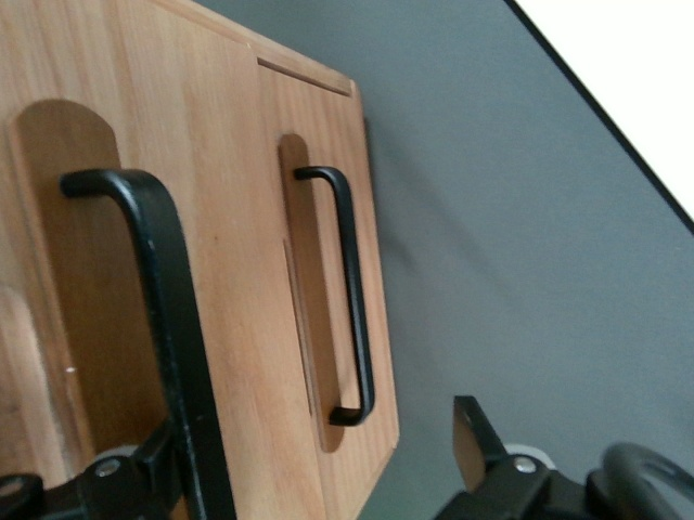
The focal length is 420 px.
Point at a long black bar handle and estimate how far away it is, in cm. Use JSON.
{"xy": [145, 203], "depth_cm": 11.3}
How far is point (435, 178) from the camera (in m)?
0.355
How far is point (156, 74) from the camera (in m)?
0.166
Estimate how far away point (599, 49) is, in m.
0.287
